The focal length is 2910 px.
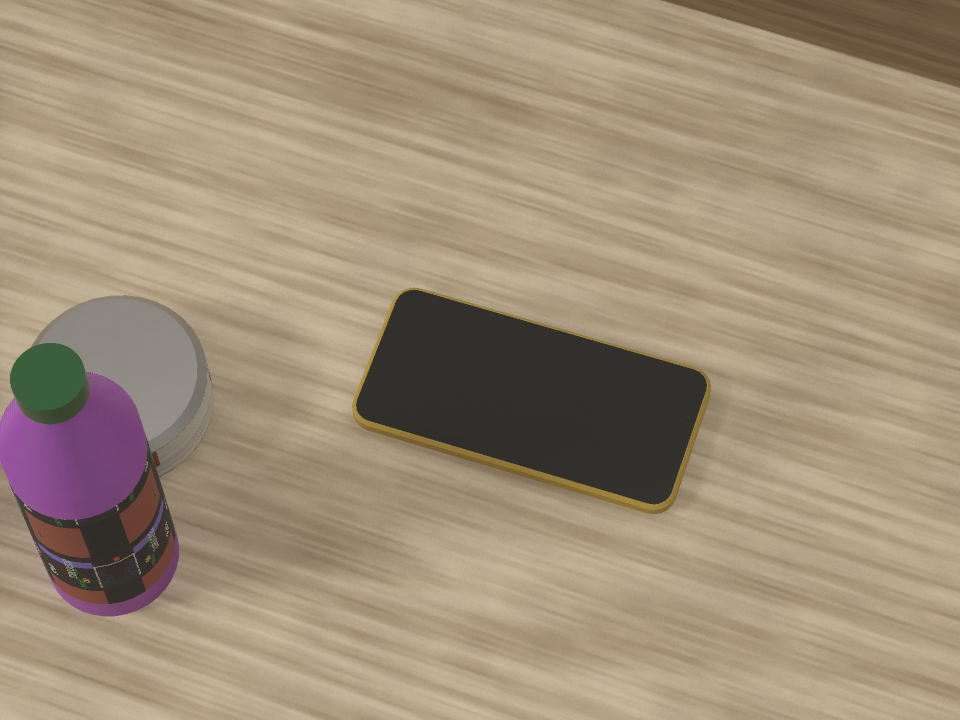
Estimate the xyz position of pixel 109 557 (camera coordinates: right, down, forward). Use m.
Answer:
(-0.159, 0.085, 1.251)

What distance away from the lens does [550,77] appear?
4.689 feet

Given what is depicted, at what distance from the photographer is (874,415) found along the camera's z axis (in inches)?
52.82

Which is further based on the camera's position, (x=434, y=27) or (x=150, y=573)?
(x=434, y=27)

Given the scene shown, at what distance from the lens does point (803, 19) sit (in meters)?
2.388

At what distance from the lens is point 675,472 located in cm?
132.3

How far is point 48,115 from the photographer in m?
1.428

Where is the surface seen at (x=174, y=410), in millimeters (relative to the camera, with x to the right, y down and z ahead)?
(-138, 23, 1315)

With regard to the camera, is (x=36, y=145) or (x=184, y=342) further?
(x=36, y=145)

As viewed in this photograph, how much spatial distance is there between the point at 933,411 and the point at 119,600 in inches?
15.01

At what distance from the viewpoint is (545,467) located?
1.326 metres

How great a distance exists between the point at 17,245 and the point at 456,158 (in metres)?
0.215

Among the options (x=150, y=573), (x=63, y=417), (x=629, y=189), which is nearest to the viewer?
(x=63, y=417)

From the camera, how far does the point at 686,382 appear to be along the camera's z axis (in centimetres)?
134.3

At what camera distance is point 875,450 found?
133.4cm

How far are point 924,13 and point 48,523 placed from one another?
4.382 feet

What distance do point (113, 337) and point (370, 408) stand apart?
0.122m
